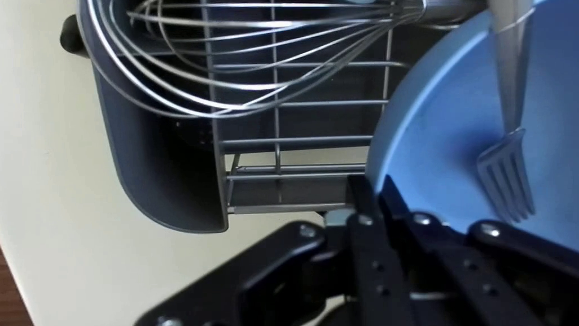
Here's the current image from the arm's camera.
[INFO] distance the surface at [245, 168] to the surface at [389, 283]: 25.3 cm.
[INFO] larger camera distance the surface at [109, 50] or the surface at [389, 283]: The surface at [109, 50].
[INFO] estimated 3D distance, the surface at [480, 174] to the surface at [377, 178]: 7.7 cm.
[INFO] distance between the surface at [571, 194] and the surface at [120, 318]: 48.2 cm.
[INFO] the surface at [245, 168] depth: 33.7 cm.
